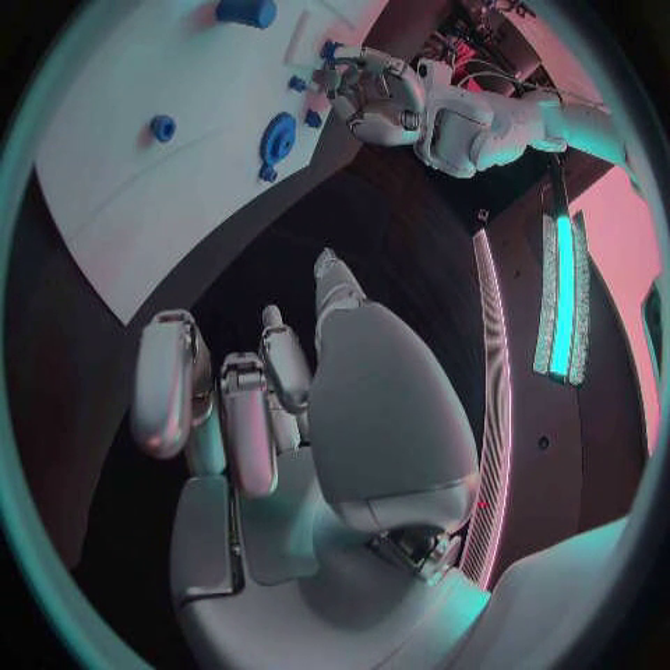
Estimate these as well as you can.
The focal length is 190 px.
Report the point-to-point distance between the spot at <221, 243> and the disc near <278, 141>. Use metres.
0.149 metres
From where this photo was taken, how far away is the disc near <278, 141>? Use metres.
0.185 metres
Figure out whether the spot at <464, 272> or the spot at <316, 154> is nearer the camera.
the spot at <316, 154>
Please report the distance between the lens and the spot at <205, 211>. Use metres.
0.171 metres
